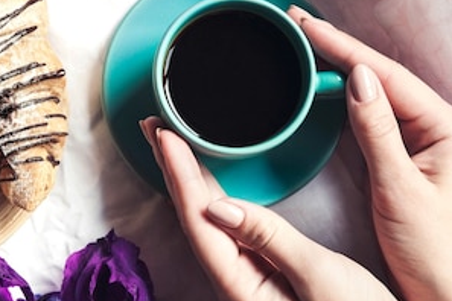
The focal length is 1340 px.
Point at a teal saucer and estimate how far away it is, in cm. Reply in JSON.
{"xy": [142, 104], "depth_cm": 77.4}
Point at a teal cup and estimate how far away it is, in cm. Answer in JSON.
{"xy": [238, 76], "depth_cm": 73.6}
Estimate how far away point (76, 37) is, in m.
0.79
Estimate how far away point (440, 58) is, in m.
0.77
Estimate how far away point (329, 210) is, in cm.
79.5
